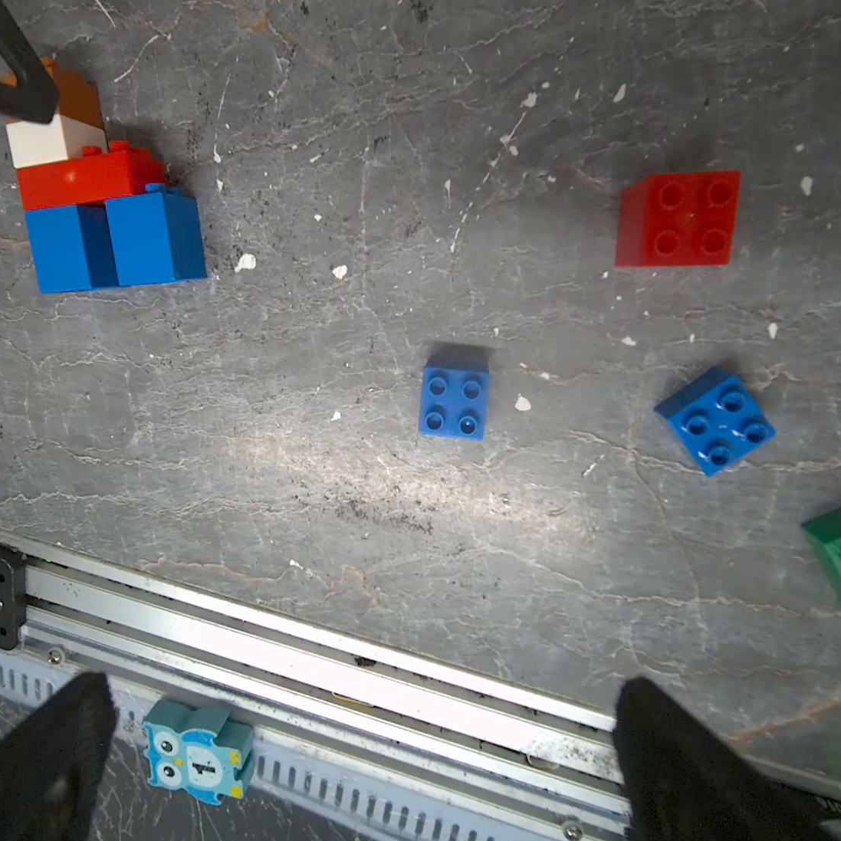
Prompt: If the two vertical halves of the frame changed places, would the red square at pixel (x=679, y=216) be found to the right of the centre line?
Response: no

Prompt: Which direction, right or left, in the camera's frame, would you tell someone to slide the red square at pixel (x=679, y=216) so it sits level with the gripper side to side?
Response: left

